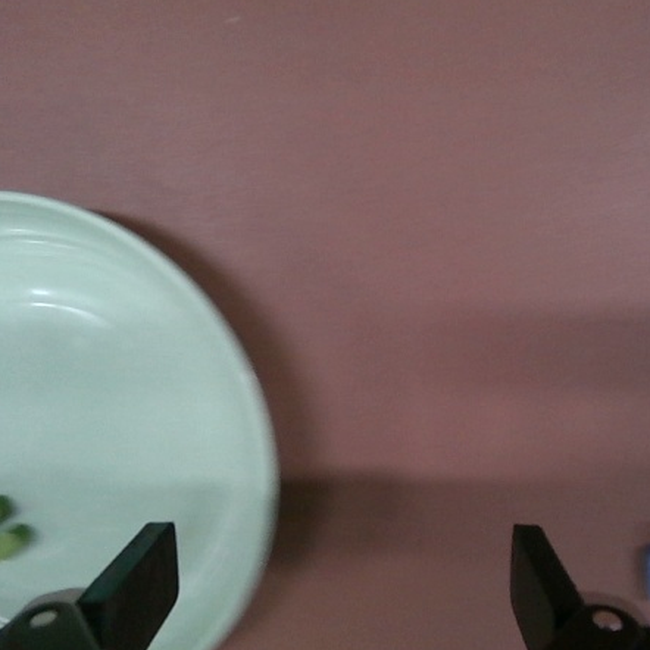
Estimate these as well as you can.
- Is the pale green plate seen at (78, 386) beyond where the jaws end up after a 25 millimeters advance along their pointing direction? Reply YES or NO.
- YES
- Relative to my fingertips, how far to the side is the pale green plate? Answer in a sentence.
- Compared with the fingertips, the pale green plate sits off to the side by 108 millimeters left.
- Up or down, and how much, to bring the fingers in line with the pale green plate in the wrist camera picture? Answer in a sentence.
- The gripper's vertical error to the pale green plate, expressed in its own frame, is 39 millimeters up.
